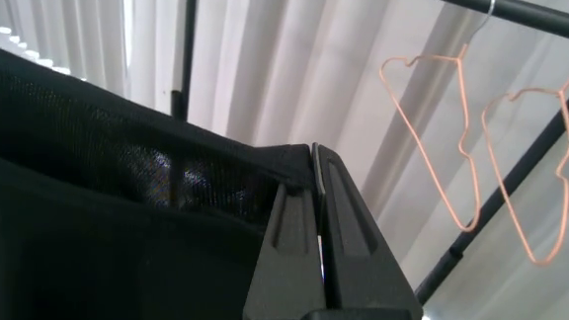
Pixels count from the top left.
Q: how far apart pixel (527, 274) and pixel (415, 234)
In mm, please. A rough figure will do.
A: 306 millimeters
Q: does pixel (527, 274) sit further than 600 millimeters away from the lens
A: yes
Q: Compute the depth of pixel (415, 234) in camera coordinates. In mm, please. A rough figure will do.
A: 1031 millimeters
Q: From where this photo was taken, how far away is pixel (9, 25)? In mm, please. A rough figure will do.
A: 2335 millimeters
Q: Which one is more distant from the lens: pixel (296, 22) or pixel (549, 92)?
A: pixel (296, 22)
